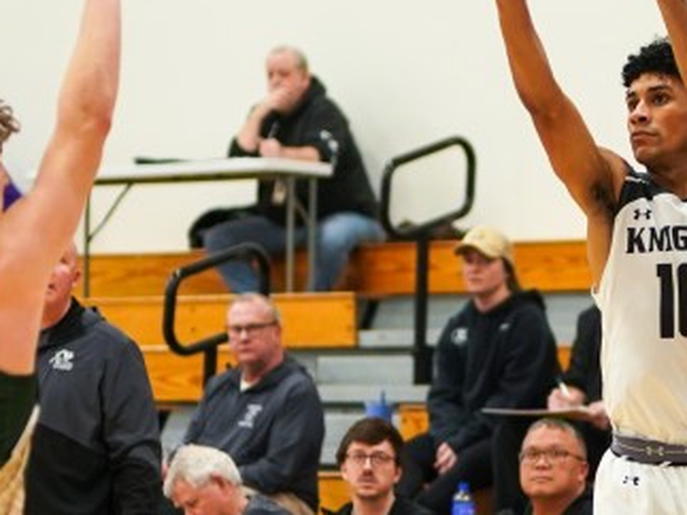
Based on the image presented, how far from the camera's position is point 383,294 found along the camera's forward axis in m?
21.0

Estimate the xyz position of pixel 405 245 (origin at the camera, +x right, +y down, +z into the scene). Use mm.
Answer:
(374, -71, 21041)

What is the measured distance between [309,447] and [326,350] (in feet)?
14.1

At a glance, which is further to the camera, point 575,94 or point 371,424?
point 575,94

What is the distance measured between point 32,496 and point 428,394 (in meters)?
6.25

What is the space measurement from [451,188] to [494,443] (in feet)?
20.9

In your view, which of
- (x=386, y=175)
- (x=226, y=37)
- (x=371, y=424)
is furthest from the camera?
(x=226, y=37)

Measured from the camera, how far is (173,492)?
1514 cm

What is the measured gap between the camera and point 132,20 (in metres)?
24.2

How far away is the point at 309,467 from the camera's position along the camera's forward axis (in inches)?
630

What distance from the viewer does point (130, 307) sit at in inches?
831

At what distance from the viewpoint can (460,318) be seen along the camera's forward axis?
17375 mm

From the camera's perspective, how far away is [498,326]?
55.2 ft

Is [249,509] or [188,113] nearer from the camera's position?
[249,509]

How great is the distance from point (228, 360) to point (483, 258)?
325 centimetres

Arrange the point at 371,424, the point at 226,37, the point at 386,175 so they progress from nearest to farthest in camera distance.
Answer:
1. the point at 371,424
2. the point at 386,175
3. the point at 226,37

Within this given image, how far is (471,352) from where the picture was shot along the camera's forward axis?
16859mm

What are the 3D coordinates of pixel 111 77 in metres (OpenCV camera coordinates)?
(-0.41, -0.32, 6.18)

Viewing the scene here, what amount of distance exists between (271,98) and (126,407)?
9905 mm

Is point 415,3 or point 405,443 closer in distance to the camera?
point 405,443

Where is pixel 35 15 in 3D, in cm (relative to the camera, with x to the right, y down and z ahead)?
(-221, -173, 2480)

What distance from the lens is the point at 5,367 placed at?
19.3 feet

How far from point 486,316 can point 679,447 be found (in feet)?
26.4
